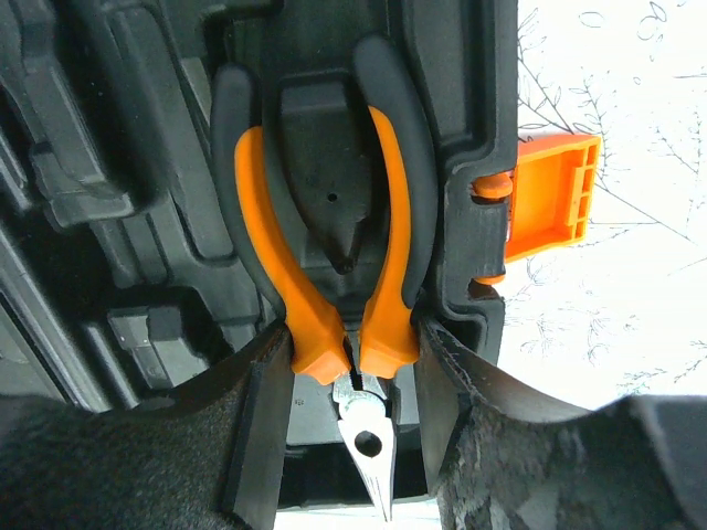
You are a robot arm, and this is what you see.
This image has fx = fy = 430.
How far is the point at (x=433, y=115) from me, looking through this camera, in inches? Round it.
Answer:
4 in
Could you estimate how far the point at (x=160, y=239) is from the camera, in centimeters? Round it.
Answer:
15 cm
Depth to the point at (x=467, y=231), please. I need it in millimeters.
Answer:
119 mm
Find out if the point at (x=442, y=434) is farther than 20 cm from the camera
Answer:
no
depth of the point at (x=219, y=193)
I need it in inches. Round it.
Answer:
4 in
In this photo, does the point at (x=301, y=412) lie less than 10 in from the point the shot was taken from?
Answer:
yes
